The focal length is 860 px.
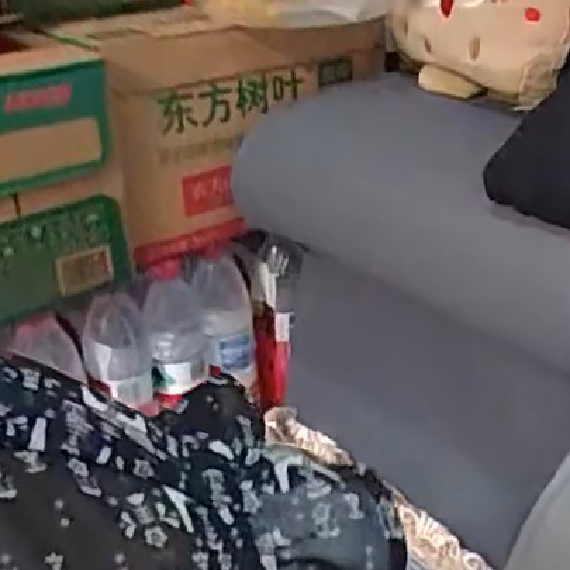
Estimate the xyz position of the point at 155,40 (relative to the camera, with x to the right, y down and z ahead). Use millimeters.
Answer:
(-109, -208, 736)

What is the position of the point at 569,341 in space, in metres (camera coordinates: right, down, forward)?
(0.211, 0.042, 0.629)

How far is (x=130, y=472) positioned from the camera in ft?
0.551

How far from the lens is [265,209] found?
0.808 m

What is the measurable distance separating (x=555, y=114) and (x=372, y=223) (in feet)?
0.571

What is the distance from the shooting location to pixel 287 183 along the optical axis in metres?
0.792

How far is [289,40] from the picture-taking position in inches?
29.87

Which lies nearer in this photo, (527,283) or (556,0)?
(527,283)

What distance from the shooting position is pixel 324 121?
77.2 cm

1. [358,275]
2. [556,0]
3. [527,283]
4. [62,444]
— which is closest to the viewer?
[62,444]

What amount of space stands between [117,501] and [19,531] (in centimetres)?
1.8

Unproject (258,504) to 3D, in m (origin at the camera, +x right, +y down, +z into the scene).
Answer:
(-0.005, 0.046, 0.181)

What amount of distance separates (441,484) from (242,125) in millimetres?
386

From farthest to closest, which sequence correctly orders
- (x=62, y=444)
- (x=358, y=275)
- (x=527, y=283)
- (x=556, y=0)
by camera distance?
1. (x=358, y=275)
2. (x=556, y=0)
3. (x=527, y=283)
4. (x=62, y=444)

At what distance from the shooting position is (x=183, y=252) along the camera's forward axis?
2.746 ft

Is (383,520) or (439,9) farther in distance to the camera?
(439,9)

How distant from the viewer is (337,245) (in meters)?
0.773

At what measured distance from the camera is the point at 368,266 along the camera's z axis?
761 millimetres

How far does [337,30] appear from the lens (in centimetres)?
75.7

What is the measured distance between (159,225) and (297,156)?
14.6 centimetres

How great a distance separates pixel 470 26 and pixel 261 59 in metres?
0.187

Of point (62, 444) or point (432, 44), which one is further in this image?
point (432, 44)
